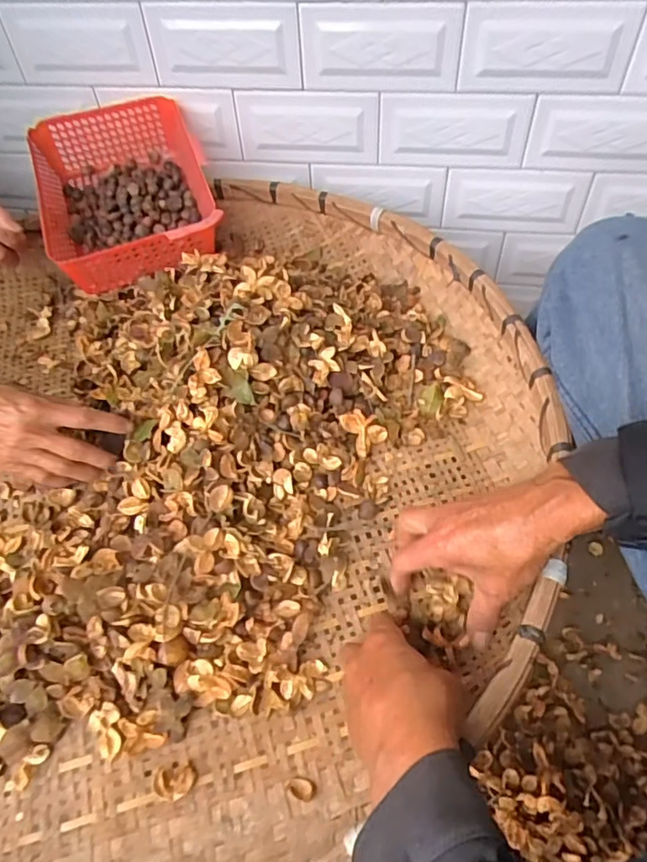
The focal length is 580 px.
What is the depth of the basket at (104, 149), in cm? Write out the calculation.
Edges: (68, 114), (131, 283)
True span: about 23.2 cm
Apparent span = sqrt((131 - 68)^2 + (283 - 114)^2) = 180 px
Depth = focal length * true span / apparent span = 580 * 23.2 / 180 = 74.8 cm
